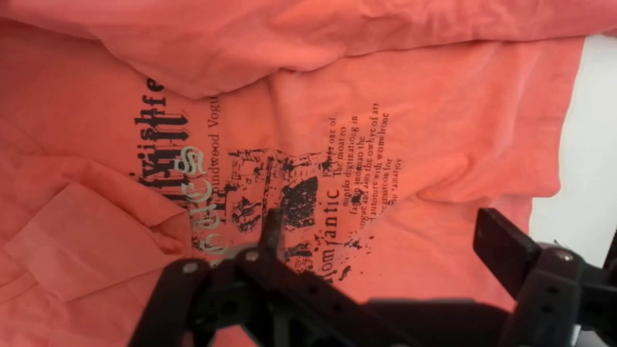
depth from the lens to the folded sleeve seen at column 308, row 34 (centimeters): 25.0
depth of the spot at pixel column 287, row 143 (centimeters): 28.9
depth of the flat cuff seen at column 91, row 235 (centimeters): 30.2
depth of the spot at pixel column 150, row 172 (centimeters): 29.1
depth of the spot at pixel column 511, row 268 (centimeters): 13.1
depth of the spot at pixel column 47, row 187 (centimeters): 28.5
